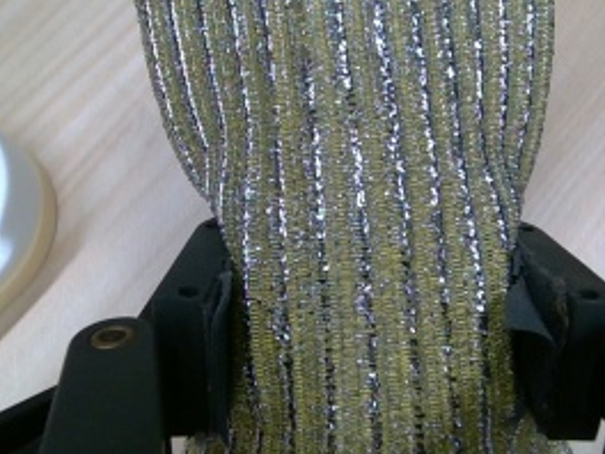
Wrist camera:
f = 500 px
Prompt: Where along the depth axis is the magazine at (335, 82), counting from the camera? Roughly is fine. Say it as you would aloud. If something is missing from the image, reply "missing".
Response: missing

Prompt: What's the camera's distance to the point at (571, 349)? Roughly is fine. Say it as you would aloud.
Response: Three inches.

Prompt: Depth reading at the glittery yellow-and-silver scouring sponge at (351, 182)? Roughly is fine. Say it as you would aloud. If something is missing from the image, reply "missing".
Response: Three inches.

